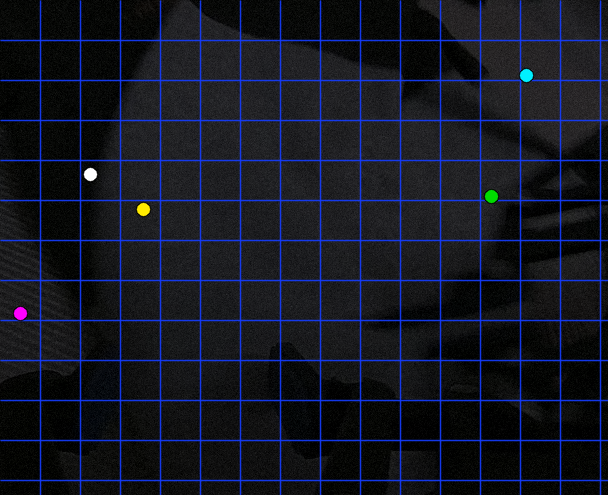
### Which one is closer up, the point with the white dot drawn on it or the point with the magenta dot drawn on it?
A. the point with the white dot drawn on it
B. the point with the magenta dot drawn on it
B. the point with the magenta dot drawn on it

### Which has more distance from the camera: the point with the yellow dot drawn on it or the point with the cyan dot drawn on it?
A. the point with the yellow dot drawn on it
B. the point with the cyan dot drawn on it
B. the point with the cyan dot drawn on it

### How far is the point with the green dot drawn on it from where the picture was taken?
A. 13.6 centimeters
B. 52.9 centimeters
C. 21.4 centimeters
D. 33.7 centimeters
D. 33.7 centimeters

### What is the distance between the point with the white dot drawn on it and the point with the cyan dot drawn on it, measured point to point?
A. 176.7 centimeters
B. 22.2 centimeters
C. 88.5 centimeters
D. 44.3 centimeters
D. 44.3 centimeters

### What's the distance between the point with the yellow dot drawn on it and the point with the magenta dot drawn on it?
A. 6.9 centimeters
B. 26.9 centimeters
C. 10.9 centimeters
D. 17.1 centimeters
A. 6.9 centimeters

